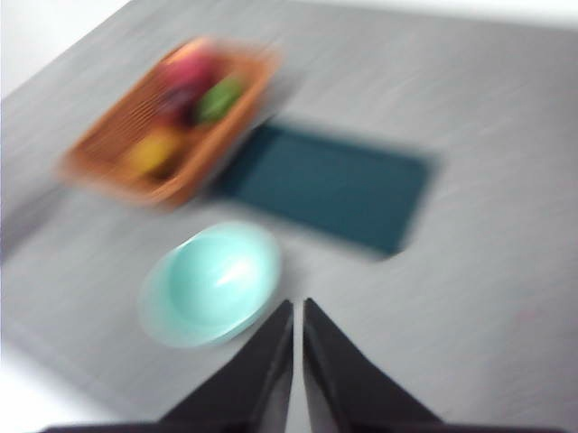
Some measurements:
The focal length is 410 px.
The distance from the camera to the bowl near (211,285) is 0.46 m.
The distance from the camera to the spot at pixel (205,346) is 0.43 m.
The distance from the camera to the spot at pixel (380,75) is 0.65 m.
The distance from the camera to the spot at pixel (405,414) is 0.07 m.
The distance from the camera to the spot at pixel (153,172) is 0.54 m.
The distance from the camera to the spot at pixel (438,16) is 0.73 m.
